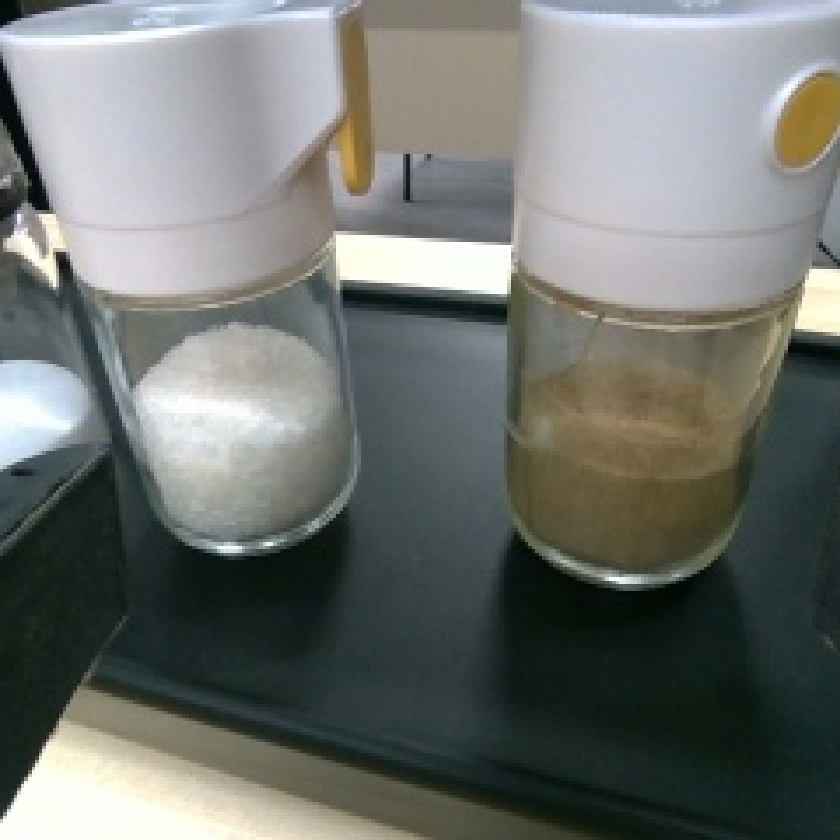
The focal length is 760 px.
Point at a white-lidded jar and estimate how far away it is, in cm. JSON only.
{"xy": [684, 92], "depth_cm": 11.8}
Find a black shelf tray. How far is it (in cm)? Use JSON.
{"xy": [659, 712], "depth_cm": 16.6}
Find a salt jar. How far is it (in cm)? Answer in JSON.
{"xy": [190, 99], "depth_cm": 13.4}
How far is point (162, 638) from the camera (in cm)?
18.7
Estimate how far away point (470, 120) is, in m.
1.506
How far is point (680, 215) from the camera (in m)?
0.128
